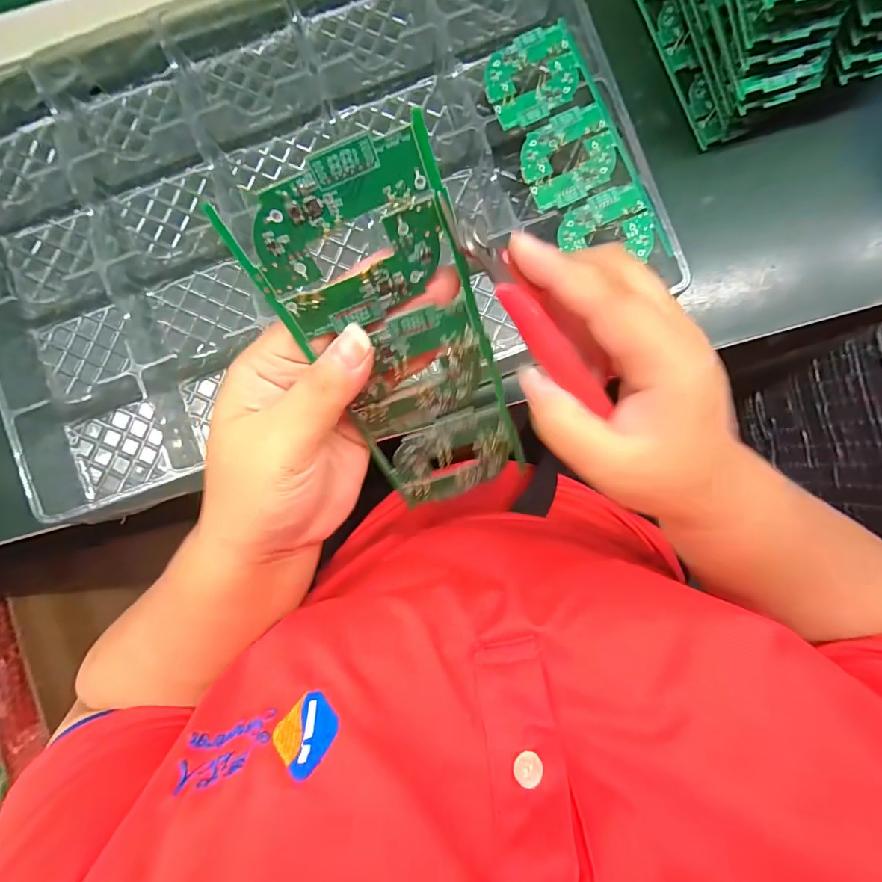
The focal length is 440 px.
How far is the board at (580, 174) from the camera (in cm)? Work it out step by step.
Endpoints: (523, 179), (612, 135)
Real size ≈ 6.4 cm
Apparent size = √((612 − 523)² + (179 − 135)²) = 99 px
Depth = focal length × real size / apparent size = 440 × 6.4 / 99 = 28.4 cm
